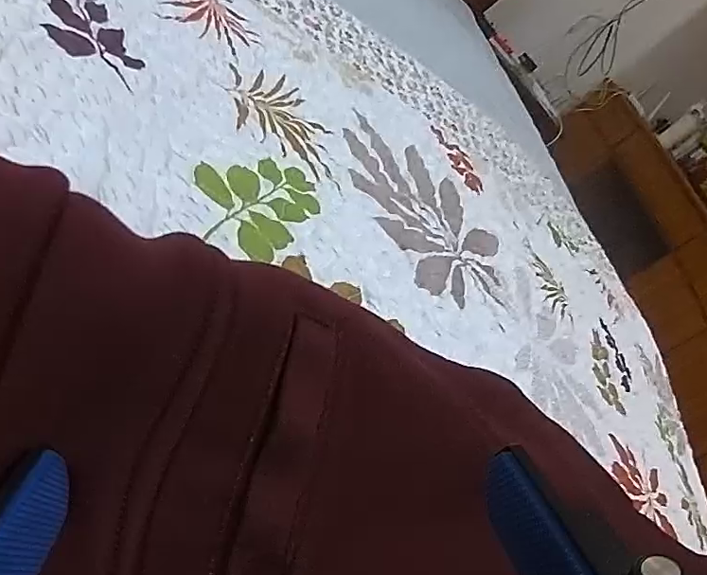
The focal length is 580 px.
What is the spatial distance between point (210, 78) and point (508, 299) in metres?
0.269

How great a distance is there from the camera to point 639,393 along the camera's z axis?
2.037 ft

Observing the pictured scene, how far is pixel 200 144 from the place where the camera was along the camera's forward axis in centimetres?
26.8

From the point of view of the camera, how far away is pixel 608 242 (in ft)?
7.148

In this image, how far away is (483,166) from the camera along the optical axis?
1.996ft

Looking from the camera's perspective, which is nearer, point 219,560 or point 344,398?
point 219,560

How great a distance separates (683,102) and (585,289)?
228.6cm

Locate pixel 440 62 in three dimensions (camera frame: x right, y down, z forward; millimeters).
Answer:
(137, -333, 824)

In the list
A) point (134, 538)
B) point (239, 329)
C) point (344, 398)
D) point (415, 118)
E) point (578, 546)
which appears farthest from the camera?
point (415, 118)

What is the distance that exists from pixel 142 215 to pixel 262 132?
0.136 metres

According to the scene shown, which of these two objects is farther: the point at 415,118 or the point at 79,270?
the point at 415,118

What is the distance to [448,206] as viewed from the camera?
46.0 cm

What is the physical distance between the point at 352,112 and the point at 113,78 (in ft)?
0.765

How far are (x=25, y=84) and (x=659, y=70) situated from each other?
9.137 feet

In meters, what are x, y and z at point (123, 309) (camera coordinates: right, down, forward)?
(-0.047, 0.005, 0.114)

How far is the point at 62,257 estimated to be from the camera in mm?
111

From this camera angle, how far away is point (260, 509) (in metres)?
0.131

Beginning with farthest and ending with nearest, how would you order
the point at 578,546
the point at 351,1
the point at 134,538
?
the point at 351,1 → the point at 134,538 → the point at 578,546

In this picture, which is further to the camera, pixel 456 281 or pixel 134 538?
pixel 456 281

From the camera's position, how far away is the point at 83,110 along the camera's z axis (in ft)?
0.685

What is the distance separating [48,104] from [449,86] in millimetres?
649

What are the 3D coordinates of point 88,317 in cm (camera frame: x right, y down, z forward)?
(-5.3, 0.6, 10.9)

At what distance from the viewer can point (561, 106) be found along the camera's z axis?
2.372m
